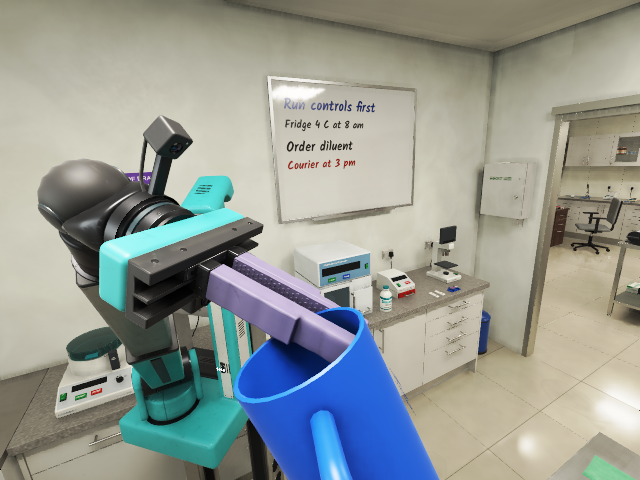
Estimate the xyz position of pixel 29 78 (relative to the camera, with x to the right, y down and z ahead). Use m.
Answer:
(-1.284, -0.714, 1.335)

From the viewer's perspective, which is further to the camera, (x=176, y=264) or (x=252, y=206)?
(x=252, y=206)

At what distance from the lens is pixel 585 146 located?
6.130 metres

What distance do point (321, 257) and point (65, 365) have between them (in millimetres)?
1481

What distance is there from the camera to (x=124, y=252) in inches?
7.62

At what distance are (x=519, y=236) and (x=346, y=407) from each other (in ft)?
10.155

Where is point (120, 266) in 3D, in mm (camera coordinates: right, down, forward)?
(-127, 17, 192)

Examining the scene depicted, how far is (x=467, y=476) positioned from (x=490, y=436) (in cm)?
37.9

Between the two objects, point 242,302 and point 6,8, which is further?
point 6,8

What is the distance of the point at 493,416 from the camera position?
2194 mm

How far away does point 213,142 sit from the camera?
1737 millimetres

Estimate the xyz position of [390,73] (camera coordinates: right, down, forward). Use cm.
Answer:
(51.2, -120.9, 219.4)

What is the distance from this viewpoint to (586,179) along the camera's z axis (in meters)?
6.438

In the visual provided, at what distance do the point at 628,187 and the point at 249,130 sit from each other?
7585 millimetres

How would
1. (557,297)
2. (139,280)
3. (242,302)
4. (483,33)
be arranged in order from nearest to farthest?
(139,280) → (242,302) → (483,33) → (557,297)

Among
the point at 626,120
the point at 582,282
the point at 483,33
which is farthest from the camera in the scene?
the point at 626,120

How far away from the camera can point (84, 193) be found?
0.837 ft

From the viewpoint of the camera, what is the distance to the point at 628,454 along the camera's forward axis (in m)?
1.005

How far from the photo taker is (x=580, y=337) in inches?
120.72

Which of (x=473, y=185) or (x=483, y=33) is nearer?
(x=483, y=33)

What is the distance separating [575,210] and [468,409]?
6108 millimetres

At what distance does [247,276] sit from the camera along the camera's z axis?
24.8 cm

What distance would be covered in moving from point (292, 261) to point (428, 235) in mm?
1329
